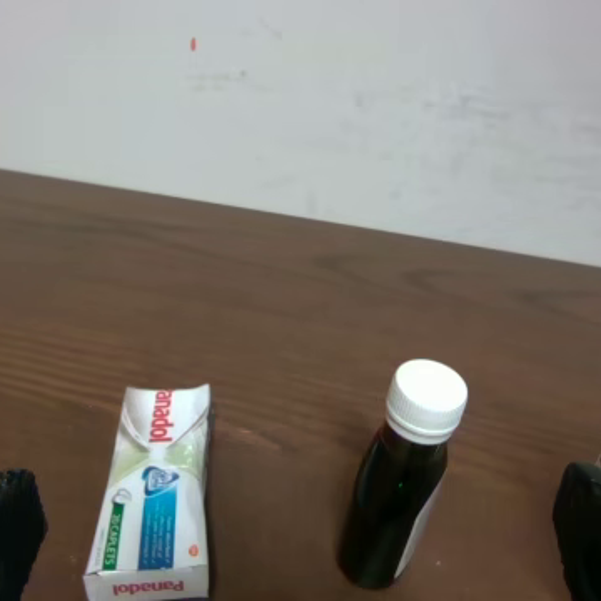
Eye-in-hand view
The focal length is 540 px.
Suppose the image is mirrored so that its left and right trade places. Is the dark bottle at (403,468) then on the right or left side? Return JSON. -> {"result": "left"}
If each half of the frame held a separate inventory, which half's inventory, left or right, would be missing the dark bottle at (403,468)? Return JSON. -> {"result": "left"}
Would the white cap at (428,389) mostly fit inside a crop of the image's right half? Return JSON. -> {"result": "yes"}
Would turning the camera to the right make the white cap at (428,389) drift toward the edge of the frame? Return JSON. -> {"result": "no"}
